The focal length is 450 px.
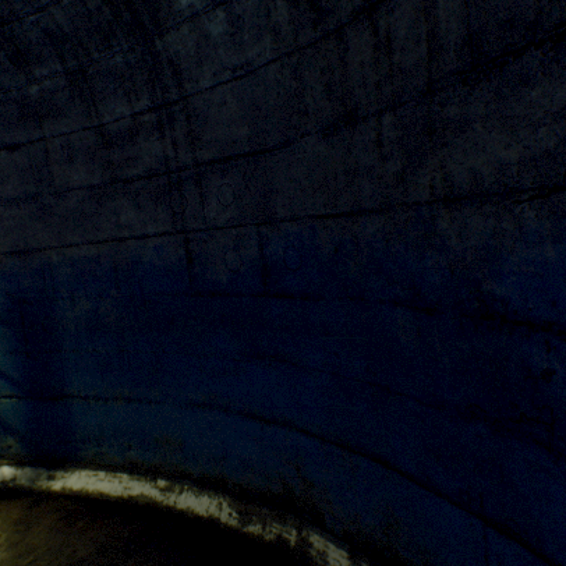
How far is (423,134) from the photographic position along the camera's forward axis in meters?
1.42

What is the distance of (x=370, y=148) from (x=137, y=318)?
5.49 feet

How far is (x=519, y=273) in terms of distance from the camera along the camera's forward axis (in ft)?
4.13

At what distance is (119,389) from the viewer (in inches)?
107

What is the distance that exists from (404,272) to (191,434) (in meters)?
1.63

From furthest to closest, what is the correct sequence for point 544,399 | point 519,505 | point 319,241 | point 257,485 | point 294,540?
point 257,485
point 294,540
point 319,241
point 519,505
point 544,399

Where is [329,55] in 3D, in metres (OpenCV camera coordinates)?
(0.17, -0.85, 1.65)

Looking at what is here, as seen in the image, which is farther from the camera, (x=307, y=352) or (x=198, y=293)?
(x=198, y=293)

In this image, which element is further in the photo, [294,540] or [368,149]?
[294,540]

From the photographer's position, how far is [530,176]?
46.2 inches

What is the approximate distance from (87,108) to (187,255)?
105 cm

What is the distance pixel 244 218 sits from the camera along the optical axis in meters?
2.12

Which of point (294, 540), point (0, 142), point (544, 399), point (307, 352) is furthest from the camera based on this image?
point (0, 142)

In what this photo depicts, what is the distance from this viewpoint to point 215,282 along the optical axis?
7.53 ft

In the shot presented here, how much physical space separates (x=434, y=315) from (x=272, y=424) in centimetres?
109

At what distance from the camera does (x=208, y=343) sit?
2.41m

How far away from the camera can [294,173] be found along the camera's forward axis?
1887 mm

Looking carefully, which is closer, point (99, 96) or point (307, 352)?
point (307, 352)

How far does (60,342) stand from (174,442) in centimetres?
98

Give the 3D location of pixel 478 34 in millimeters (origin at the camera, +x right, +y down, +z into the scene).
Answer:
(512, -664, 1218)

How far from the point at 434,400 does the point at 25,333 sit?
98.8 inches

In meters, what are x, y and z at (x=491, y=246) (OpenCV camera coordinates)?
(0.57, -0.11, 1.32)

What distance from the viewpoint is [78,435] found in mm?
2857
